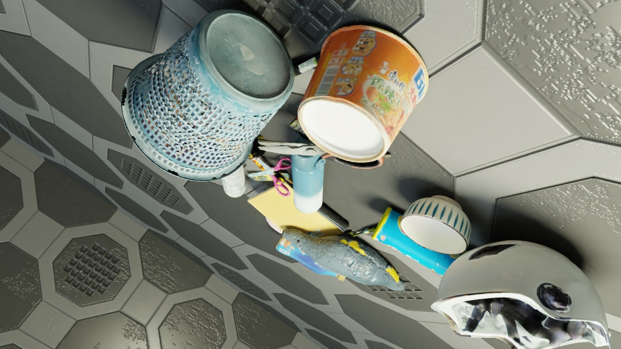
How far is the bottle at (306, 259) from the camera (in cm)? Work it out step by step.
Edge pixels: (279, 239), (342, 280)
Actual span across the view ≈ 21.9 cm
Apparent span = √((342 - 279)² + (280 - 239)²) = 75 px
Focal length ≈ 450 px
Distance from the camera = focal length × actual span / apparent span = 450 × 21.9 / 75 = 131.4 cm
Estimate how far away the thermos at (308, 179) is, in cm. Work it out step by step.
Edge pixels: (308, 155), (308, 213)
Actual span across the view ≈ 11.4 cm
Apparent span = 213 - 155 = 58 px
Distance from the camera = focal length × actual span / apparent span = 450 × 11.4 / 58 = 88.4 cm
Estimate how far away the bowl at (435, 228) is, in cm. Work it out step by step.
Edge pixels: (400, 224), (470, 224)
Actual span across the view ≈ 12.1 cm
Apparent span = 470 - 400 = 70 px
Distance from the camera = focal length × actual span / apparent span = 450 × 12.1 / 70 = 77.8 cm
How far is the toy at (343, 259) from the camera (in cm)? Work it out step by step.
Edge pixels: (282, 236), (399, 276)
Actual span across the view ≈ 30.5 cm
Apparent span = √((399 - 282)² + (276 - 236)²) = 124 px
Distance from the camera = focal length × actual span / apparent span = 450 × 30.5 / 124 = 110.7 cm
